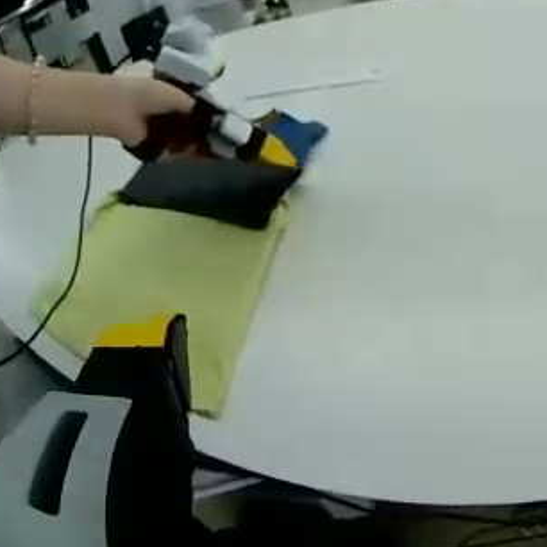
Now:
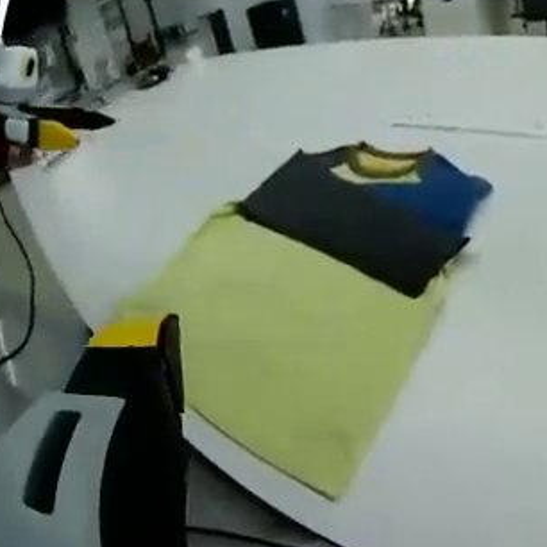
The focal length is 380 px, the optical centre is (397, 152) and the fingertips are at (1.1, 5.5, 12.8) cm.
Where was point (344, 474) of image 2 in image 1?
[219, 393]
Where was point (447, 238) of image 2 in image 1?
[285, 177]
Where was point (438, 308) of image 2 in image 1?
[280, 235]
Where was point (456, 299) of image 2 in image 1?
[297, 225]
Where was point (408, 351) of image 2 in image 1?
[258, 275]
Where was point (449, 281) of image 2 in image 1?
[290, 211]
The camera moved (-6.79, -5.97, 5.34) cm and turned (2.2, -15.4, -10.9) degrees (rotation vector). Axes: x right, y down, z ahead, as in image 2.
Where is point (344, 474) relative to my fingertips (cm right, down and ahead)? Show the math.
Same point in image 1: (219, 393)
Lens distortion: too large to triangulate
Estimated depth ~ 19.8 cm
Right of the camera ~ -3.8 cm
Down from the camera ~ 23.3 cm
Offset = (right, down, depth) - fingertips = (-3.8, 23.3, 19.8) - (1.1, 5.5, 12.8) = (-4.9, 17.8, 7.0) cm
Would closing now pinch that exact spot? no
